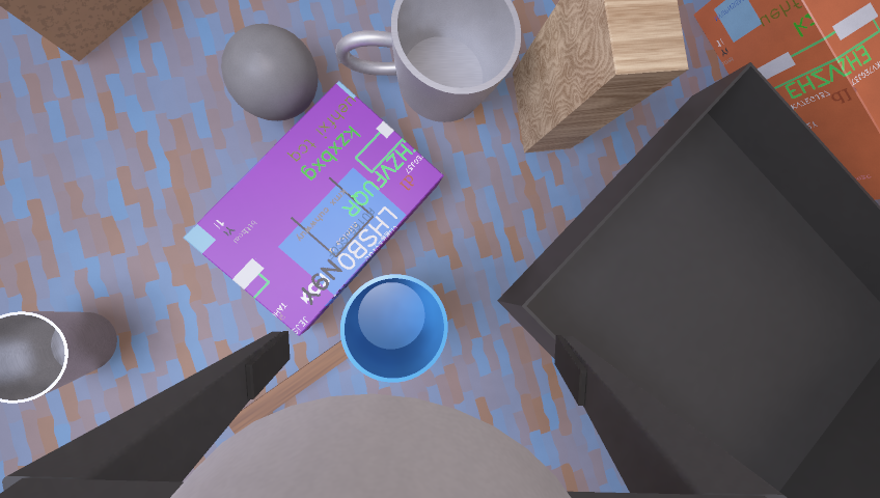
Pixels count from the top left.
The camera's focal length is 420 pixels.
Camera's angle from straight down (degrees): 9
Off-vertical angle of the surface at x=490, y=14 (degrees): 5
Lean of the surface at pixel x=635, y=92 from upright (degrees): 0
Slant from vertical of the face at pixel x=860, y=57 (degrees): 90
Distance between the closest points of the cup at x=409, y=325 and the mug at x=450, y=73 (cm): 13
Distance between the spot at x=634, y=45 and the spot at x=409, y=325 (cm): 24
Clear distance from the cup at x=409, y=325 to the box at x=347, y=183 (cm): 1
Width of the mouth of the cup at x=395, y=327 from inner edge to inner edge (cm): 6
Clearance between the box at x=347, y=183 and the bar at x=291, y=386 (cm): 2
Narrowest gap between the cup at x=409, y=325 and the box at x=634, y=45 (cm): 15
